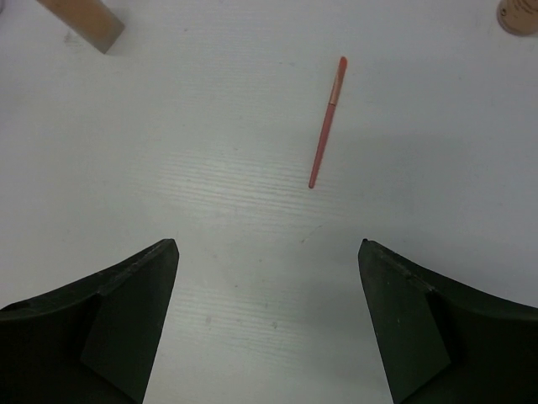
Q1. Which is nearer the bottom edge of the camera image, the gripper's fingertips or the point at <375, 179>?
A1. the gripper's fingertips

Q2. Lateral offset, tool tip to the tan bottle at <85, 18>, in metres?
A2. 0.140 left

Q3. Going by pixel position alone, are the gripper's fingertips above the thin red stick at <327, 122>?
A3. no

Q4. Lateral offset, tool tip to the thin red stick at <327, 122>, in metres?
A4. 0.047 right

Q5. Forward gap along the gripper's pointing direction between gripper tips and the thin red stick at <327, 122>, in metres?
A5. 0.133

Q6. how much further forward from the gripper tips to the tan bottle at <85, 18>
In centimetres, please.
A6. 18.7

